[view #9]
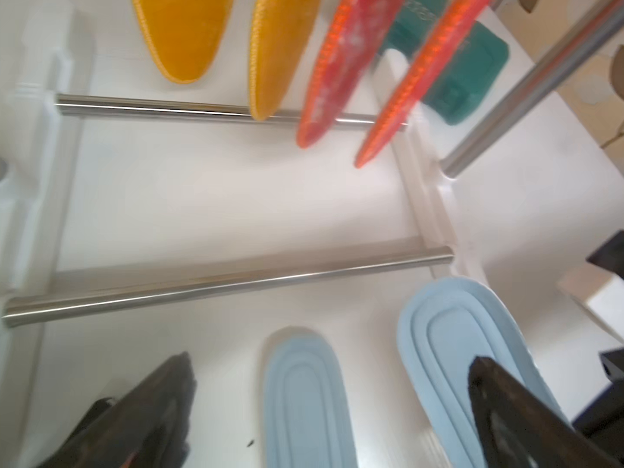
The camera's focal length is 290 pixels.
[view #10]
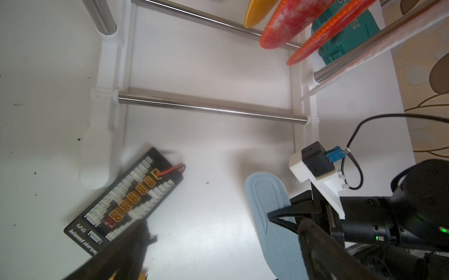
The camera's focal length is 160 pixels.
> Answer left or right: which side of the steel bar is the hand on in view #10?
right
